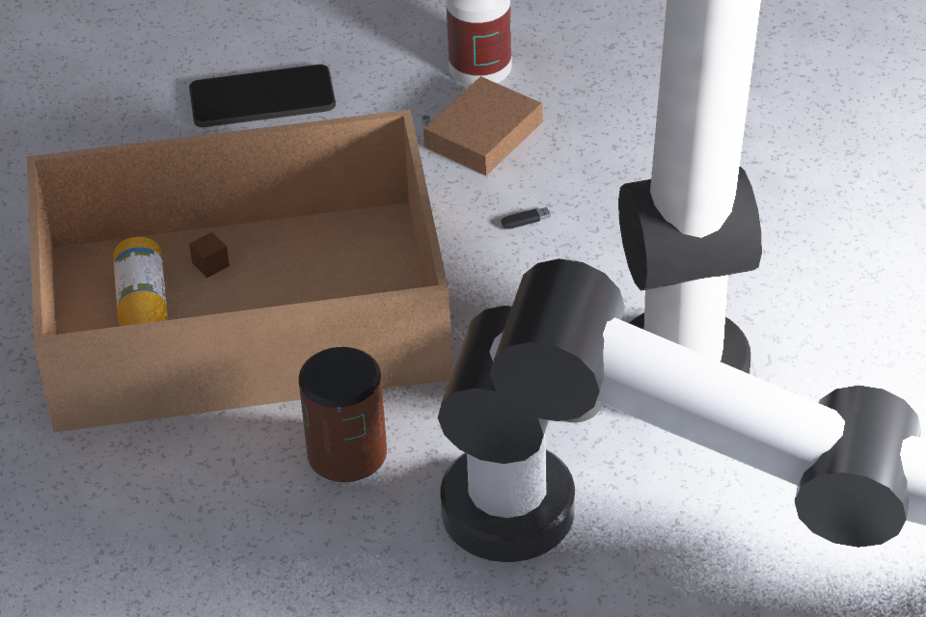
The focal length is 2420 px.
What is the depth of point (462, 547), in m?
2.157
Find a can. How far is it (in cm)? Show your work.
Position in the image: (342, 414)
Edges: (337, 347), (348, 481)
Span in pixels = sqrt((348 - 337)**2 + (481 - 347)**2) = 134 px
True span ~ 12.6 cm
Depth = focal length * true span / span in pixels = 2420 * 12.6 / 134 = 227.6 cm
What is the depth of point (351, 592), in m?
2.132
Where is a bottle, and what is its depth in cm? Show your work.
Position in the image: (139, 281)
Edges: (115, 282), (163, 278)
Span in pixels = sqrt((163 - 115)**2 + (282 - 278)**2) = 48 px
True span ~ 4.7 cm
Depth = focal length * true span / span in pixels = 2420 * 4.7 / 48 = 237.0 cm
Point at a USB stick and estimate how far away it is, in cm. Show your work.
Position in the image: (525, 218)
Edges: (502, 224), (549, 211)
Span in pixels = sqrt((549 - 502)**2 + (224 - 211)**2) = 49 px
True span ~ 5.1 cm
Depth = focal length * true span / span in pixels = 2420 * 5.1 / 49 = 251.9 cm
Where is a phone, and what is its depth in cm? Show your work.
Position in the image: (261, 95)
Edges: (191, 104), (332, 86)
Span in pixels = sqrt((332 - 191)**2 + (104 - 86)**2) = 142 px
True span ~ 15.2 cm
Depth = focal length * true span / span in pixels = 2420 * 15.2 / 142 = 259.0 cm
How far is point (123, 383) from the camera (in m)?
2.246
